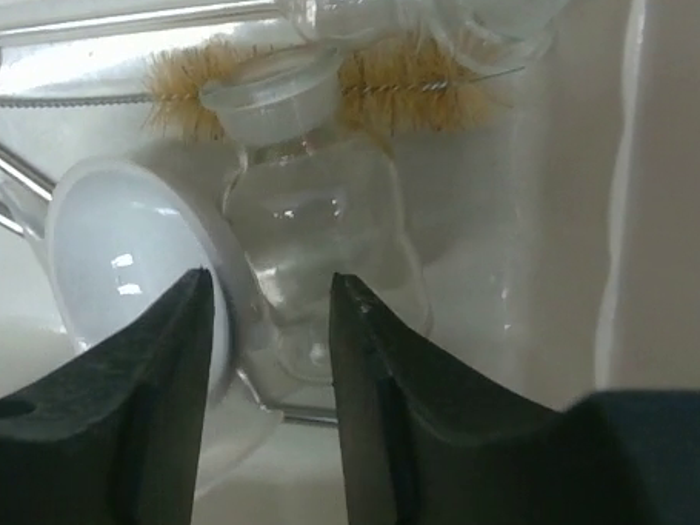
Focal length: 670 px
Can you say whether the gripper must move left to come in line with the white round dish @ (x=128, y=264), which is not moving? yep
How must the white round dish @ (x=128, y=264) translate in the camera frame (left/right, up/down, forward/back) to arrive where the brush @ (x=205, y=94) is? 17 mm to the right, 41 mm up, 8 mm forward
